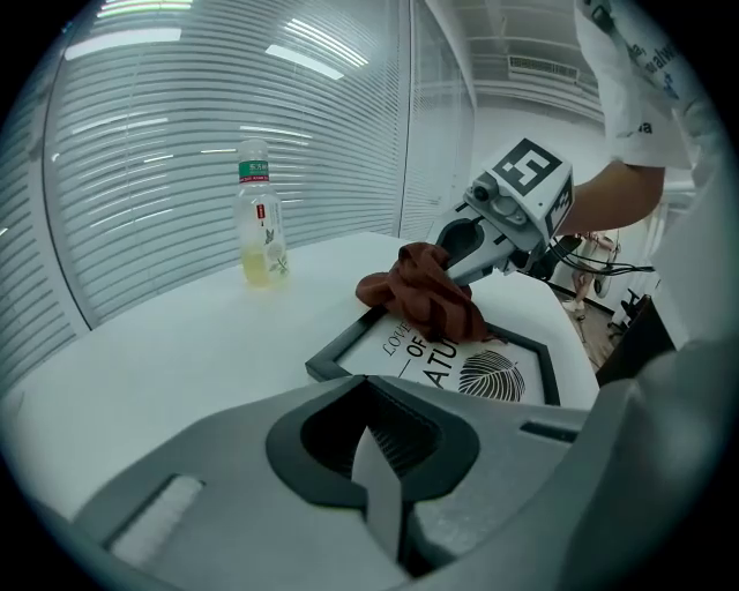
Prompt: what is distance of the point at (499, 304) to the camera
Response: 27.6 cm

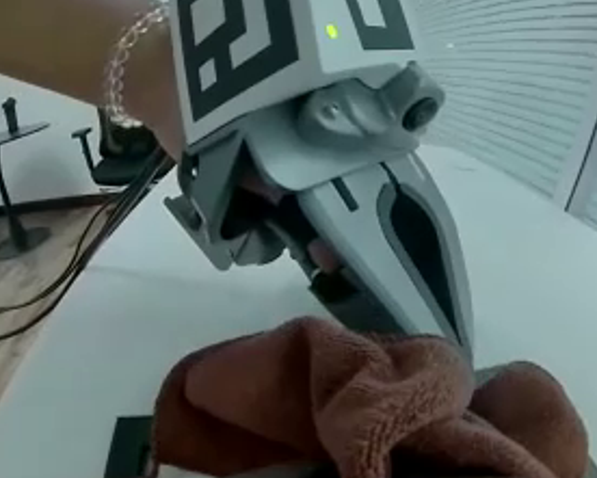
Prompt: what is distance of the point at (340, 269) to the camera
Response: 12.4 cm

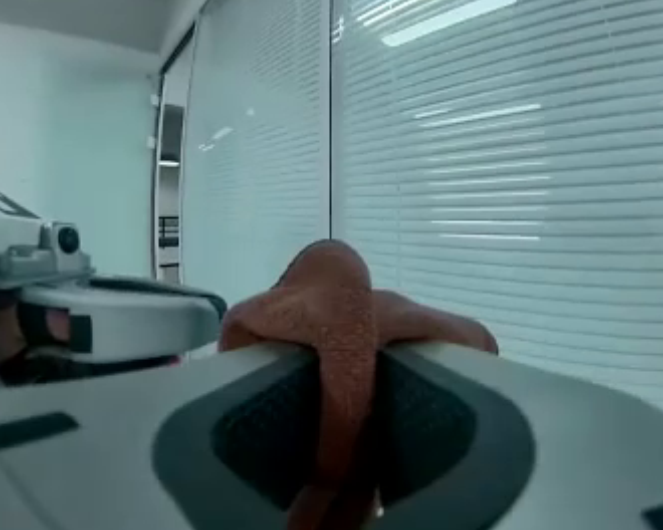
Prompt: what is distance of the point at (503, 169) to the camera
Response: 39.1 cm

